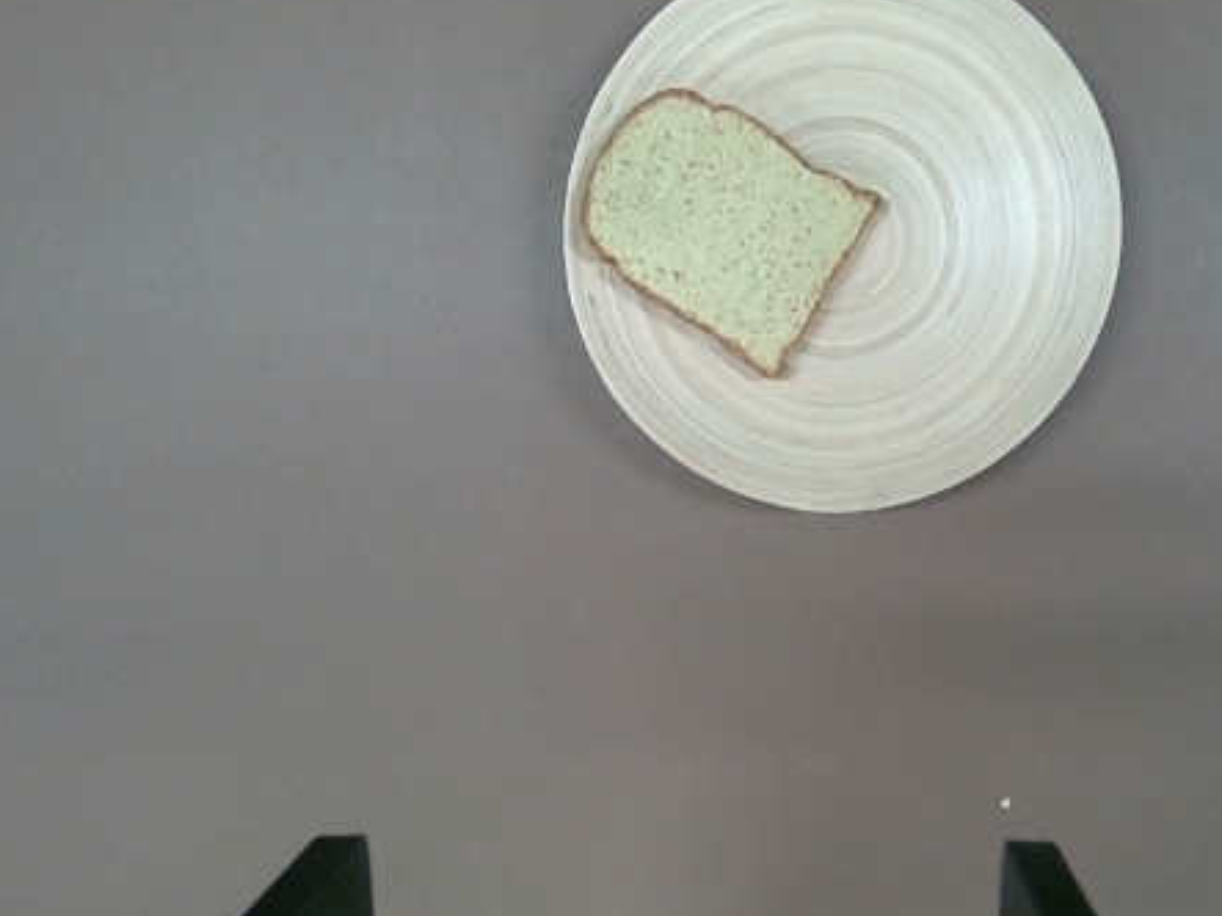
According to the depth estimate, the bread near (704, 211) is 0.580 m from the camera.
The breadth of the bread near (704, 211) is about 0.142 m.
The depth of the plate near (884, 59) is 0.588 m.
